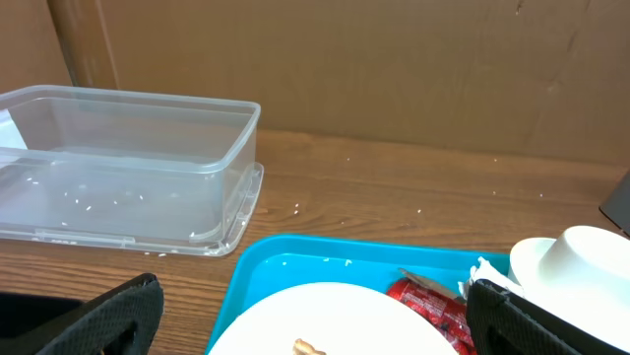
### How far into the scene is the tray located at (289, 260), counting from the camera (cm)?
32.9 cm

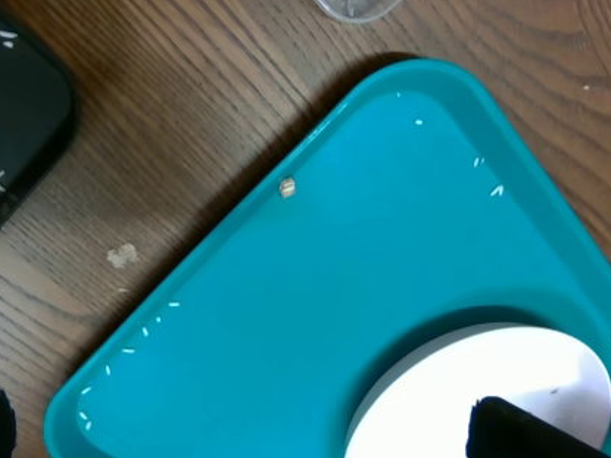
### How far into the scene is the teal tray located at (426, 242), counting from the camera (cm)?
26.9 cm

